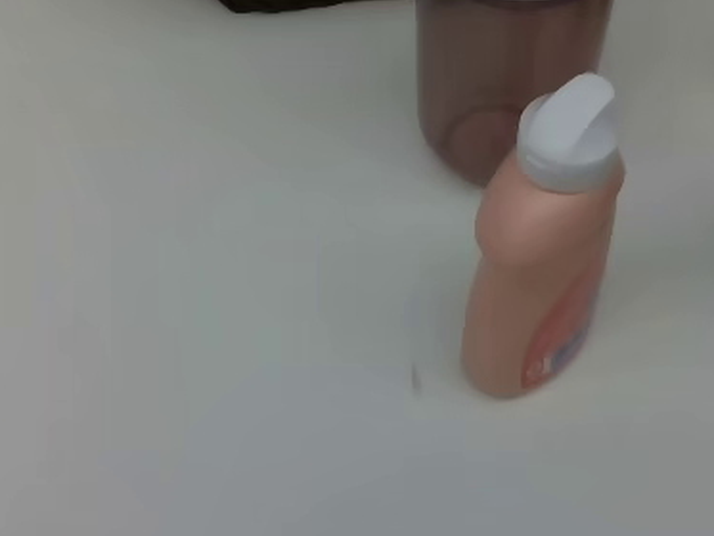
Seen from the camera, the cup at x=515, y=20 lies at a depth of 337 millimeters.
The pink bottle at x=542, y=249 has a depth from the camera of 302 millimeters.
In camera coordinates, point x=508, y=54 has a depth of 348 millimeters.
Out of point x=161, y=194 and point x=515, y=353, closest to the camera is point x=515, y=353.
